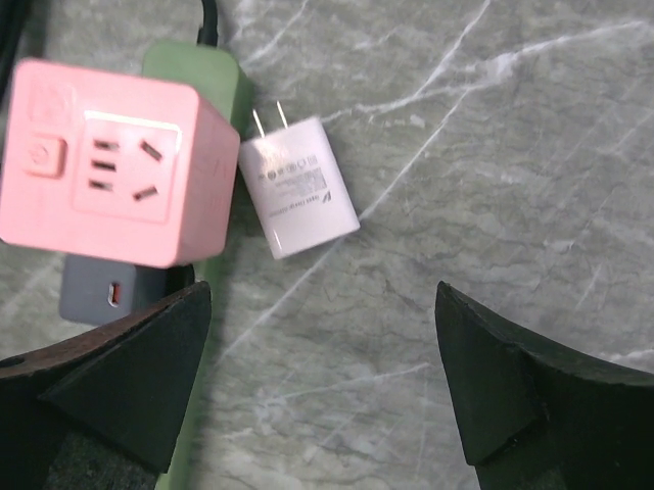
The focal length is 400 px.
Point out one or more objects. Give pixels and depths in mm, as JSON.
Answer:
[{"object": "white charger", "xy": [295, 189], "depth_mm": 192}]

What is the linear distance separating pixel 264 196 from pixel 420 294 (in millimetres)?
100

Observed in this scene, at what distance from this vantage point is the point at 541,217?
222 mm

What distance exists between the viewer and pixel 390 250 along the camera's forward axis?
22.1 cm

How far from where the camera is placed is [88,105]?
125 mm

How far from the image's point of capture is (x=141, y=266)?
157 millimetres

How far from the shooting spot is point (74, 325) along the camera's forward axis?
219 millimetres

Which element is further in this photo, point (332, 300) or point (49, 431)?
point (332, 300)

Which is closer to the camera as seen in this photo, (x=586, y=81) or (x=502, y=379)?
(x=502, y=379)

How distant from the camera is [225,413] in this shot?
224 millimetres

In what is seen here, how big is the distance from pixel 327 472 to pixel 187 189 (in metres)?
0.183

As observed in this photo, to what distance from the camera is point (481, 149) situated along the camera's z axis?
21.9 centimetres

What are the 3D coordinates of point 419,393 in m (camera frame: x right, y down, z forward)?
(0.048, 0.085, 0.226)

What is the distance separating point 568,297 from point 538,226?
0.044 m

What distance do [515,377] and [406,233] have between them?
144 mm

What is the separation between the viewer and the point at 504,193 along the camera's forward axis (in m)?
0.220

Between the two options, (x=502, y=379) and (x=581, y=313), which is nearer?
(x=502, y=379)

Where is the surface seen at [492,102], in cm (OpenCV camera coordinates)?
(8.6, -7.6, 21.7)
